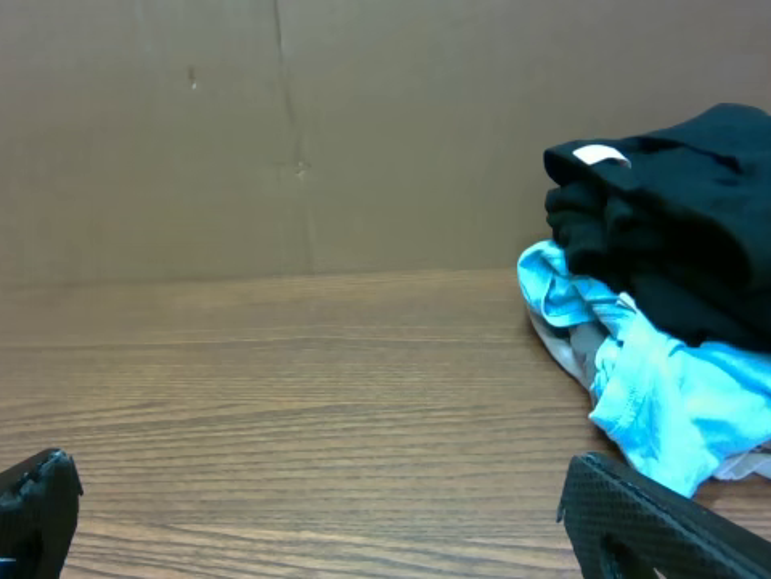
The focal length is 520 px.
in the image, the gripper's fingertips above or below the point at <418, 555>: Above.
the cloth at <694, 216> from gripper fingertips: 28.1cm.
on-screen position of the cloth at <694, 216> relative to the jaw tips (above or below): Above.
